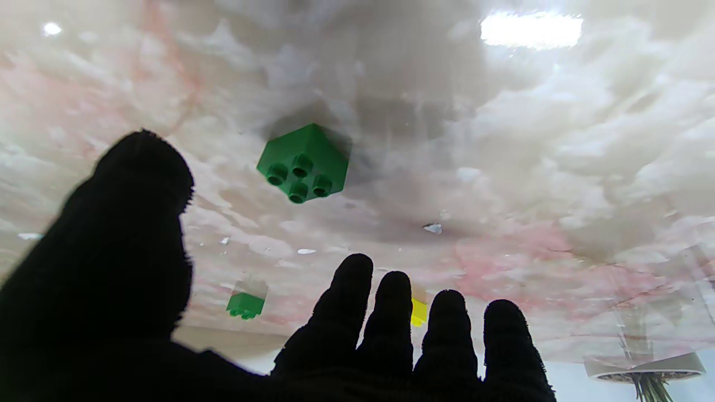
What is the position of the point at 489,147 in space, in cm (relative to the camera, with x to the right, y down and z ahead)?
(6.3, -2.9, 15.0)

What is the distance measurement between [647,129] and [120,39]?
0.741 ft

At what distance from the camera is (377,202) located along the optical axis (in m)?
0.197

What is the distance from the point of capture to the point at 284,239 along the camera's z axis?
0.257 meters

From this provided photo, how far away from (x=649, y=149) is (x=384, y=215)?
0.464 ft

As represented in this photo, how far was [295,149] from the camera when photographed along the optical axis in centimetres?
14.1

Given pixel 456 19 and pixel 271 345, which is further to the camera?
pixel 271 345

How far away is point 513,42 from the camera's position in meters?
0.109

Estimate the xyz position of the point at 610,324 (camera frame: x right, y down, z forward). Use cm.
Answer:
(28.8, 13.8, 34.9)

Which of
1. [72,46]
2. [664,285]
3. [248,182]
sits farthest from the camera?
[664,285]

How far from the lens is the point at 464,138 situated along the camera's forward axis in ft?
0.483

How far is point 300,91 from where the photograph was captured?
0.134 metres

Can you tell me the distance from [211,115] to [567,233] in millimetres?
228

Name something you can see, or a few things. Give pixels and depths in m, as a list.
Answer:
- brick (304, 163): 0.140 m

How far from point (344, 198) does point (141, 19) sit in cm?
12.9

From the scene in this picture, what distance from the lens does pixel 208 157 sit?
0.177 m

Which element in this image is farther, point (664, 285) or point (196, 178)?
point (664, 285)

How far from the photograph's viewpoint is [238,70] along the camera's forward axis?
128mm
